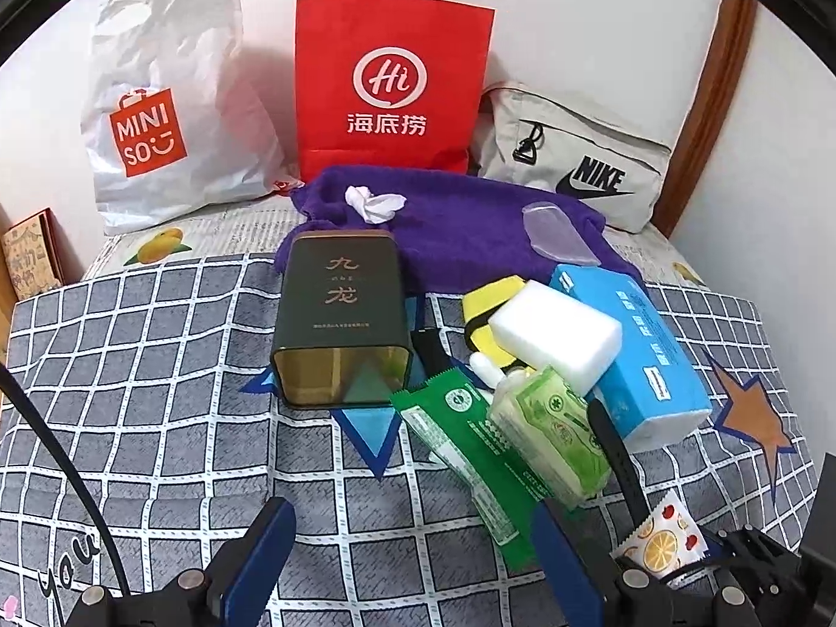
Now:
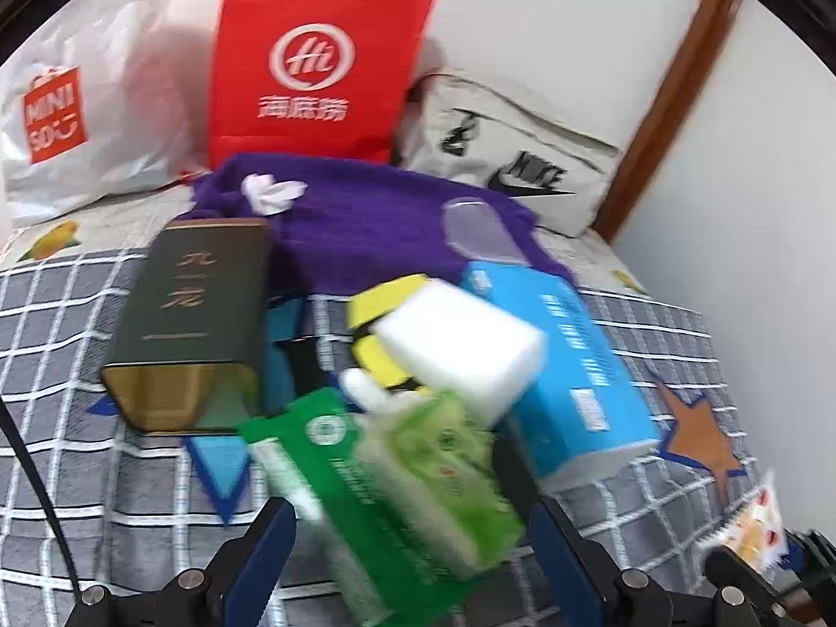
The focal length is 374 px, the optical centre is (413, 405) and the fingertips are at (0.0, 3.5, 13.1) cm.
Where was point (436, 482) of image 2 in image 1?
[551, 433]
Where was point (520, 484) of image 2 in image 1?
[609, 438]
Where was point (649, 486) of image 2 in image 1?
[707, 453]
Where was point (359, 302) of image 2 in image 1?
[469, 299]
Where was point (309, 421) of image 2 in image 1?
[447, 393]
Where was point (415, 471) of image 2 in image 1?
[535, 424]
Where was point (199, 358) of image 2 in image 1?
[364, 343]
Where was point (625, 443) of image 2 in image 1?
[687, 411]
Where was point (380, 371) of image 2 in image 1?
[491, 355]
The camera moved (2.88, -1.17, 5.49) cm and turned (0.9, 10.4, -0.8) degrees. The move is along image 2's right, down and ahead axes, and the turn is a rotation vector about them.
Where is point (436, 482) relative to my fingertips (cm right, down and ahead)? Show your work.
Match in image 1: (551, 433)
Lens distortion: small
With the camera's turn undone = (551, 433) rotated by (-0.9, -10.4, 0.8) degrees = (478, 439)
Parallax in y = 439 - 482 = -43 px
Pixels from centre = 439 - 405 = 34 px
Depth = (focal length * move down - pixels from centre * move ahead) / parallax = (374 * (-1.17) - 34 * 5.49) / (-43) = (-437.58 - 186.66) / (-43) = -624.24 / (-43) = 14.5 cm
Right of the camera = (x - centre x) * depth / focal length = (436 - 413) * 14.5 / 374 = 0.9 cm
Down from the camera = (y - centre y) * depth / focal length = (482 - 405) * 14.5 / 374 = 3.0 cm
From the fingertips = (right, down, depth) - fingertips = (0.9, 3.0, 14.5) - (0.0, 3.5, 13.1) = (0.9, -0.5, 1.4) cm
Would the fingertips close on that exact spot? maybe
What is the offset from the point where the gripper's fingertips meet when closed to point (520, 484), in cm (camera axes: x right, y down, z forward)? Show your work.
Match in image 1: (609, 438)
Lens distortion: large, but it mostly cancels out here
With the camera's turn undone = (609, 438) rotated by (-0.9, -10.4, 0.8) degrees = (529, 443)
Parallax in y = 443 - 484 = -41 px
Pixels from centre = 443 - 405 = 38 px
Depth = (focal length * move down - pixels from centre * move ahead) / parallax = (374 * (-1.17) - 38 * 5.49) / (-41) = (-437.58 - 208.62) / (-41) = -646.2 / (-41) = 15.8 cm
Right of the camera ~ 4.7 cm
Down from the camera ~ 3.5 cm
From the fingertips = (right, down, depth) - fingertips = (4.7, 3.5, 15.8) - (0.0, 3.5, 13.1) = (4.7, 0.0, 2.7) cm
Would the fingertips close on that exact spot? no
